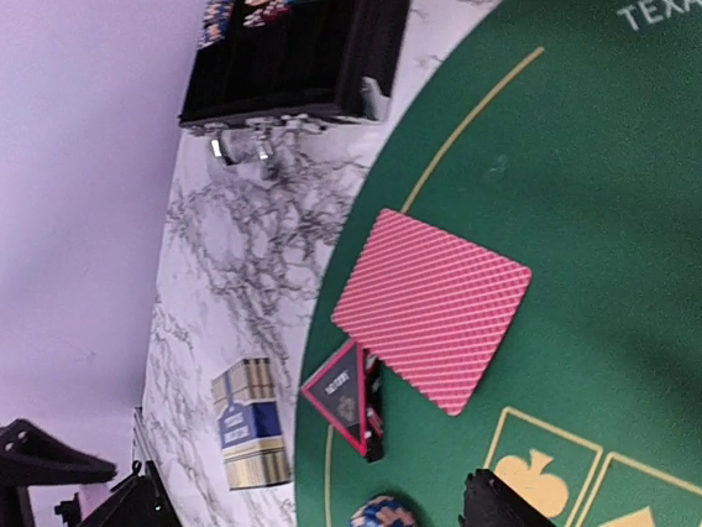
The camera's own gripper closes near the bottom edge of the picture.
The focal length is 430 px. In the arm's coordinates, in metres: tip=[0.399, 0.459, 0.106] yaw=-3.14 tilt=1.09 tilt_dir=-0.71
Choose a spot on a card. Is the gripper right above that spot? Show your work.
Card: at (431, 301)
Going straight down, the gripper lands at: (505, 442)
Offset right in the image ≈ -0.031 m
Offset up in the image ≈ 0.058 m
Image right, in the arm's axes = (cos(yaw), sin(yaw)) = (cos(-3.14), sin(-3.14)) = (-1.000, -0.002)
Image up, in the arm's axes = (-sin(yaw), cos(yaw)) = (0.002, -1.000)
Move = offset right × image right + offset up × image up = -0.031 × (-1.000, -0.002) + 0.058 × (0.002, -1.000) = (0.031, -0.058) m
Target = tip + move = (0.399, 0.459) + (0.031, -0.058) = (0.430, 0.401) m
Distance to move = √(0.031² + (-0.058)²) = 0.066 m
Lined up (within 0.02 m)? 0.066 ≥ 0.02, so no
